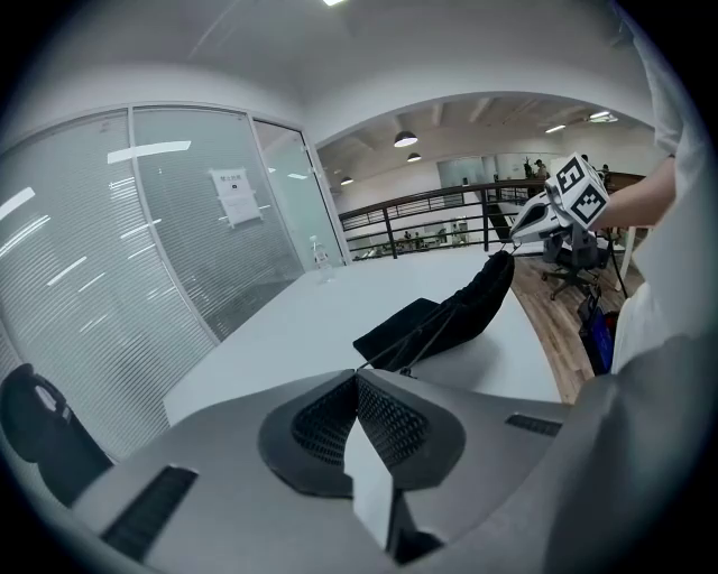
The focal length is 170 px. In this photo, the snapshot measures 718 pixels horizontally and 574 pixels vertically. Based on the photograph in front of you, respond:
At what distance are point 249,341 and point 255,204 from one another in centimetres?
123.4

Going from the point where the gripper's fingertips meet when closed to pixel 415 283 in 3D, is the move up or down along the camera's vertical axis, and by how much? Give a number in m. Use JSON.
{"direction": "up", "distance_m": 0.069}

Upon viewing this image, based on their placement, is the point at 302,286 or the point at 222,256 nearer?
the point at 302,286

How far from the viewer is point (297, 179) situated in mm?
1797

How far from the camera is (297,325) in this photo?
54.0 cm

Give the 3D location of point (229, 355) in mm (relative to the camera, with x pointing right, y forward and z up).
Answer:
(-436, 482, -236)

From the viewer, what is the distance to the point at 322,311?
57.7 centimetres

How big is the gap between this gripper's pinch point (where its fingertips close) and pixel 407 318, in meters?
0.319

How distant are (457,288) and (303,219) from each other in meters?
1.904

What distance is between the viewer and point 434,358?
29.1 centimetres

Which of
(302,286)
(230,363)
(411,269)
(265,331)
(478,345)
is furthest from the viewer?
(302,286)

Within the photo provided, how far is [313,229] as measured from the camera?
2.063 meters

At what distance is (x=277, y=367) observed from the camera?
38.8cm

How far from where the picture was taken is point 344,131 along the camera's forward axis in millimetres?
1767

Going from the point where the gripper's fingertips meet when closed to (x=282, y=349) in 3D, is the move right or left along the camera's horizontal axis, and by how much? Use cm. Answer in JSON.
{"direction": "left", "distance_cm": 22.0}

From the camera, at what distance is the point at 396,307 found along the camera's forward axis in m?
0.467

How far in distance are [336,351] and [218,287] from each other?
3.478 ft

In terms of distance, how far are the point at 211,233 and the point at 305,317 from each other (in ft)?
3.277

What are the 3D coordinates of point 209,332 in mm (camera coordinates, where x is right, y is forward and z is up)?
(-945, 873, -288)

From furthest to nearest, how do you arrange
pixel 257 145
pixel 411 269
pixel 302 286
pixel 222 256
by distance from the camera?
pixel 257 145 → pixel 222 256 → pixel 302 286 → pixel 411 269

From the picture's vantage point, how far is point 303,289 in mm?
816

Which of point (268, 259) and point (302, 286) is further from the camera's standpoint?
point (268, 259)

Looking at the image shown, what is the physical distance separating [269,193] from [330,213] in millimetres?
1037

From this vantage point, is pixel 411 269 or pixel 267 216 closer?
pixel 411 269

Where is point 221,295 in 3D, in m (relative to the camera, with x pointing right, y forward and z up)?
(-0.914, 0.978, -0.052)

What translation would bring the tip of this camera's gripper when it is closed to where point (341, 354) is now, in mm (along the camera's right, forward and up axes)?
(-41, 263, -101)

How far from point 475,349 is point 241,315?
1.353 metres
